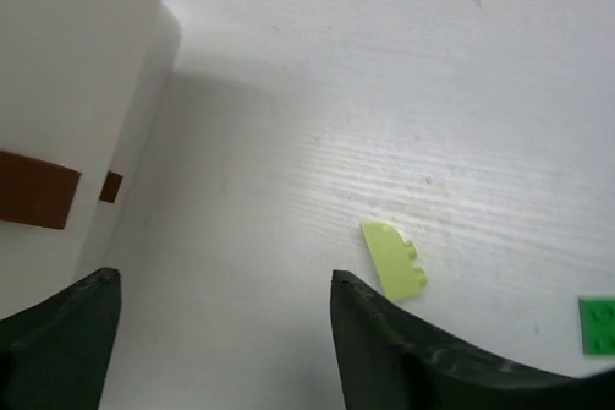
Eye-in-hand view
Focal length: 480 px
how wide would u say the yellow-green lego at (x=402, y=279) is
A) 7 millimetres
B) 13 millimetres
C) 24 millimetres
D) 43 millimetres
C) 24 millimetres

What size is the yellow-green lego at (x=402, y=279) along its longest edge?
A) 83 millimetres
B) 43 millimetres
B) 43 millimetres

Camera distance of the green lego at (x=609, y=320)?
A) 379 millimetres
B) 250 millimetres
B) 250 millimetres

